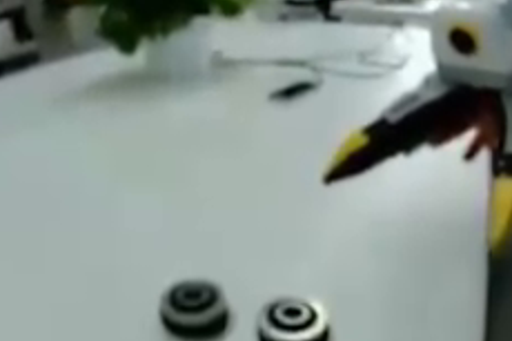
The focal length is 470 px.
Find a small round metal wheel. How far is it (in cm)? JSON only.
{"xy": [192, 306], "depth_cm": 28.2}
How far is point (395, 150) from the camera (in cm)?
35.1
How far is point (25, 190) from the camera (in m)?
0.49
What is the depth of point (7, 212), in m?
0.44
